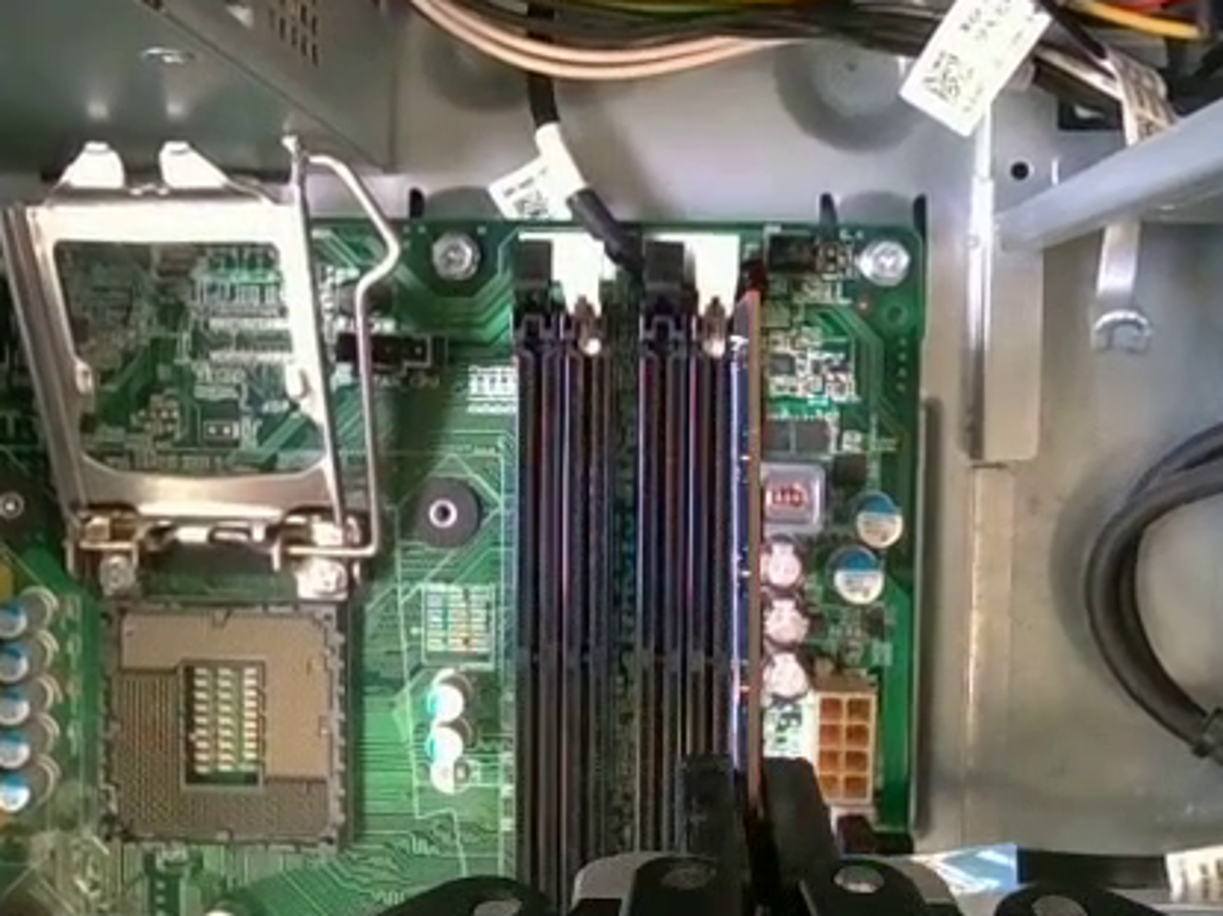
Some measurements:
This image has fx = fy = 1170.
### Between the ram near (750, 572) and the open processor socket near (207, 714), how far is it, in inches? Format: JSON
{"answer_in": 3.8}

### For a two-finger grasp, how wide is the open processor socket, in inches? Format: JSON
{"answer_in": 1.6}

### i need the depth for the ram
Report lengths in inches. Format: JSON
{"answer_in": 7.5}

### Work out how far the open processor socket is from the camera's viewpoint. Report lengths in inches. Format: JSON
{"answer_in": 7.9}

